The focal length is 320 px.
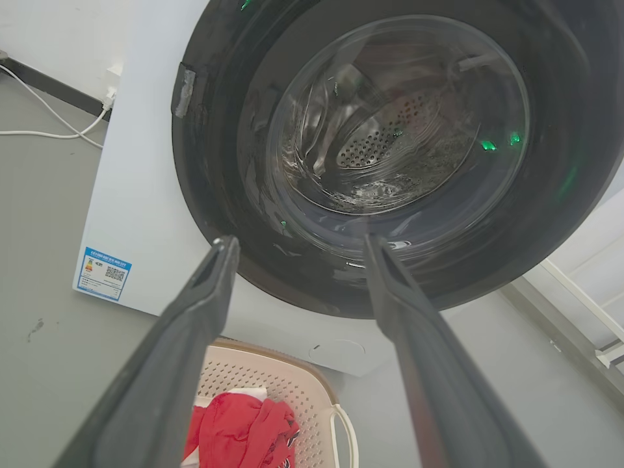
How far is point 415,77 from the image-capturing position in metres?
0.360

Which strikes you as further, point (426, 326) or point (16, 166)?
point (16, 166)

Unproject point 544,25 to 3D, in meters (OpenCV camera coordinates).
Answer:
(0.213, -0.192, 0.278)

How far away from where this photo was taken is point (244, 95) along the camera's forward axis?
0.319 meters

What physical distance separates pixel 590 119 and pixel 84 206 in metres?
0.889

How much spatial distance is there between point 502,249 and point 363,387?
0.483 meters

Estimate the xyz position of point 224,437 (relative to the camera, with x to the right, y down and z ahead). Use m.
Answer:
(-0.126, 0.292, 0.456)

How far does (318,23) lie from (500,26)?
0.171 meters

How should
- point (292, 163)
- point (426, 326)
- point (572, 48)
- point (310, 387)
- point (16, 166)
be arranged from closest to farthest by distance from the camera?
point (426, 326)
point (572, 48)
point (292, 163)
point (310, 387)
point (16, 166)

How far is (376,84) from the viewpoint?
369 mm

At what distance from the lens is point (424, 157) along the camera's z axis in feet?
1.437

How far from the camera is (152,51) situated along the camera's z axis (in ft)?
0.995

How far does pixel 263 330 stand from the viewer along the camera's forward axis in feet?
2.004

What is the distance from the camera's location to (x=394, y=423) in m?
0.730

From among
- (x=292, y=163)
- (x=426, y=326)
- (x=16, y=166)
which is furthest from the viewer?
(x=16, y=166)

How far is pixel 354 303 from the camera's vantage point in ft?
1.637

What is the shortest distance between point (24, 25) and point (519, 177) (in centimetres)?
122.2

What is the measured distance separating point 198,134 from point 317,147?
0.157m

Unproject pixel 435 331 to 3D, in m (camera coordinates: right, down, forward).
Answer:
(0.027, 0.021, 0.069)

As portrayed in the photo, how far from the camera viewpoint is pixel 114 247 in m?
0.471

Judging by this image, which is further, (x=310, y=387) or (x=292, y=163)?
(x=310, y=387)

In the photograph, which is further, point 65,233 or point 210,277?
point 65,233

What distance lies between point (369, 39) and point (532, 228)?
313 millimetres
